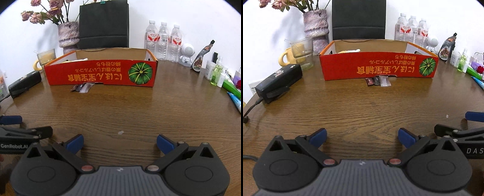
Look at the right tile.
**Question:** Which has the larger distance to the camera, the red cardboard box at x=378, y=66 or the wooden table at x=363, y=105?
**Answer:** the red cardboard box

**Question:** If you measured straight from the red cardboard box at x=378, y=66 to the spot at pixel x=322, y=157 with a ruler, what would you get? No need to be exact.
**Answer:** approximately 24 centimetres

**Question:** closest to cam between the spot at pixel x=322, y=157 and the spot at pixel x=392, y=53?
**Answer:** the spot at pixel x=322, y=157

**Question:** Which is nearer to us in this shot, the spot at pixel x=386, y=61 or the spot at pixel x=327, y=106?
**Answer:** the spot at pixel x=327, y=106

**Question:** distance from camera to the spot at pixel x=367, y=155? No need to be exact.
**Answer:** approximately 13 centimetres

**Question:** The spot at pixel x=434, y=83 vs the spot at pixel x=366, y=100, which is nearer the lens?
**Answer:** the spot at pixel x=366, y=100

